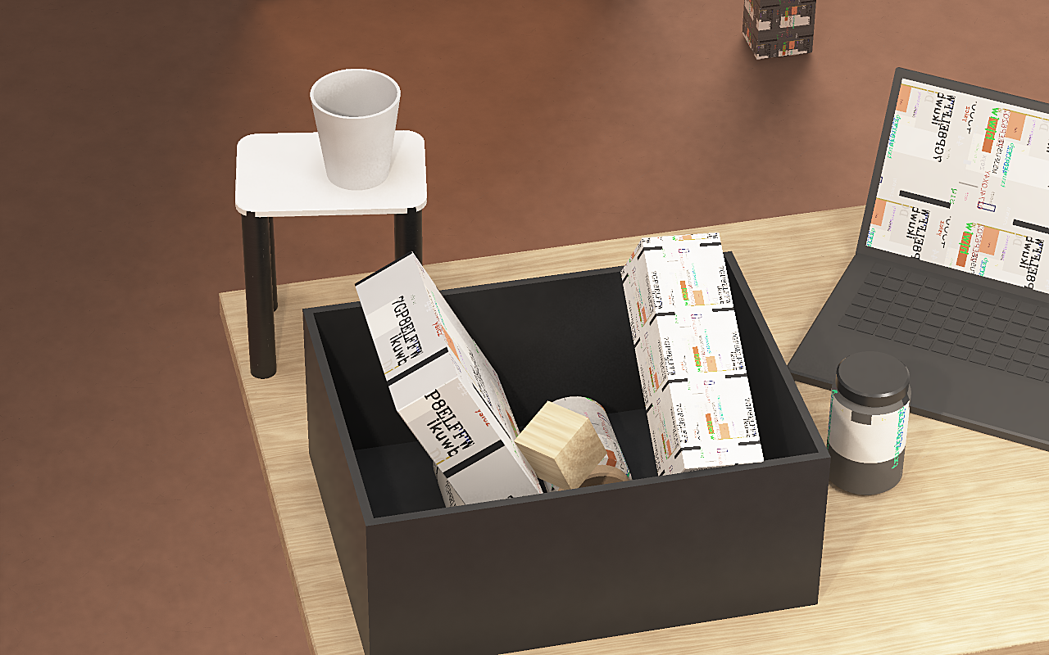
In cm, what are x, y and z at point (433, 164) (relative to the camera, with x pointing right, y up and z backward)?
(-14.3, 25.4, -484.6)

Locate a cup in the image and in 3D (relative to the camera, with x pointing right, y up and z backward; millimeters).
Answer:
(356, 125), at (-153, 183, -2819)

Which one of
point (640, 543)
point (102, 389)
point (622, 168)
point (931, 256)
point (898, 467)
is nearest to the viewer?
point (640, 543)

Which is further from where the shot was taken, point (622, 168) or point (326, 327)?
point (622, 168)

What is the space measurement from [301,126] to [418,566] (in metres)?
2.407

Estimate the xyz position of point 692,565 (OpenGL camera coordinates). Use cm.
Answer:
(14.4, -20.4, -266.5)

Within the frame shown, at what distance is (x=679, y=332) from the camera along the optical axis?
8.683 ft

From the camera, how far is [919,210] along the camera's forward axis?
3.089 metres

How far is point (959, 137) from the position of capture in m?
3.061

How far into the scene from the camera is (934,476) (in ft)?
9.406

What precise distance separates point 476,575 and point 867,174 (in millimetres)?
2337

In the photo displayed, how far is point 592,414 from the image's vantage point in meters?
2.816

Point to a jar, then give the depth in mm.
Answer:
[868, 422], 2785 mm

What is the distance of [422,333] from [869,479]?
46.4 cm

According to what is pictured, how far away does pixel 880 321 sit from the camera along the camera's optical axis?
9.946 feet

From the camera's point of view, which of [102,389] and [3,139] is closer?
[102,389]

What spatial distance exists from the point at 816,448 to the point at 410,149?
1.758 ft

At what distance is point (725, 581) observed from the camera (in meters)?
2.687

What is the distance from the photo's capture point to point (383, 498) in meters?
2.833
